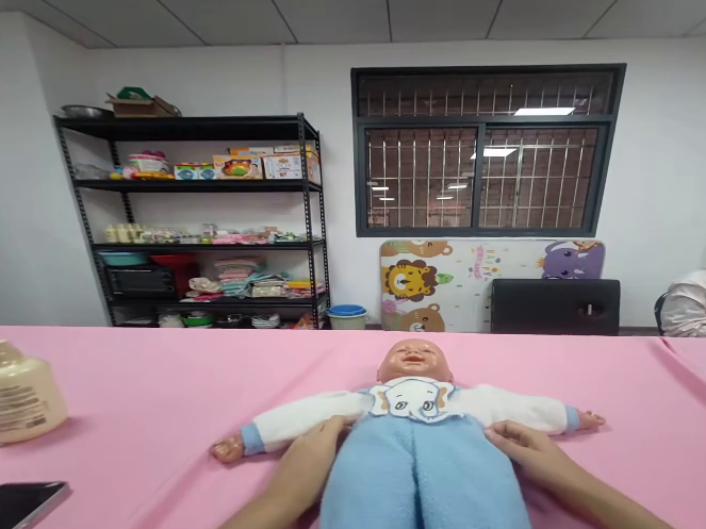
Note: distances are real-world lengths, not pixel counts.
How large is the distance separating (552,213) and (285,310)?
7.394ft

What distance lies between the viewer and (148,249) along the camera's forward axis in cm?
260.7

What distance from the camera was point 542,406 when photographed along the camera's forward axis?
0.406 m

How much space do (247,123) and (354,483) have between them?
2.284m

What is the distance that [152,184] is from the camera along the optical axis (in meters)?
2.557

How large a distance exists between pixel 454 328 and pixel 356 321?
73.2 centimetres

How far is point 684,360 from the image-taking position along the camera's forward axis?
580 mm

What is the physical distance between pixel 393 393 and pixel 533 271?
234.2cm

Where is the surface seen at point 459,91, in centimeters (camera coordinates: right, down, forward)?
(71.2, -150.0, 230.6)

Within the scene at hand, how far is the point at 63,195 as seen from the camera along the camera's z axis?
242.2 cm

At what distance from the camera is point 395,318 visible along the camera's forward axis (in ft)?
7.834

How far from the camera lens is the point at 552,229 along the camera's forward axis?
248.9 cm

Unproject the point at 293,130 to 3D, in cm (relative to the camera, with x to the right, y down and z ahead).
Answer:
(-30.7, -95.8, 201.0)

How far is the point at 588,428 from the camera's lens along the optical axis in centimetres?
40.5

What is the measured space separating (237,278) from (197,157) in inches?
42.35

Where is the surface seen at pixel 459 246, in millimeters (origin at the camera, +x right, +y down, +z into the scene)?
(751, -170, 2327)

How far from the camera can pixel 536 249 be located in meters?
2.326

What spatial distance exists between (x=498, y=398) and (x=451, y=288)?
198.7 centimetres
